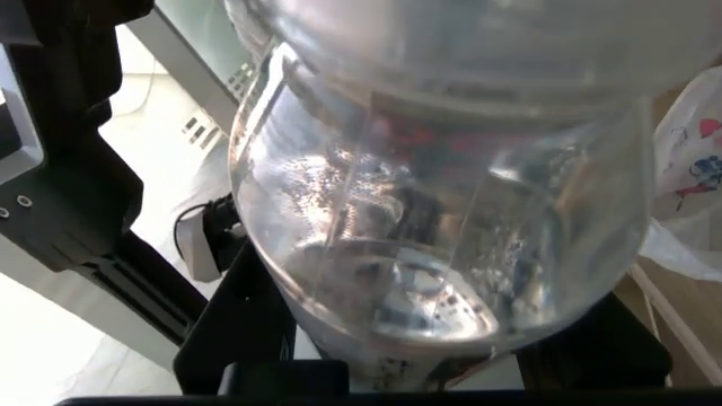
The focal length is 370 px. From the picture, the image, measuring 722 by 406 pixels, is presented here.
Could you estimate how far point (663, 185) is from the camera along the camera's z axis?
0.490m

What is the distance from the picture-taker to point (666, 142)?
468mm

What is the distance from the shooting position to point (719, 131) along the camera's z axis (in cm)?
46.2

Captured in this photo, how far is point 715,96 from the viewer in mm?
453

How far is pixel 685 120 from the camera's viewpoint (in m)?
0.460

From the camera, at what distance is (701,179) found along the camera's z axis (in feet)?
1.568

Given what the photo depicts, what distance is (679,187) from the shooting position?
0.485m
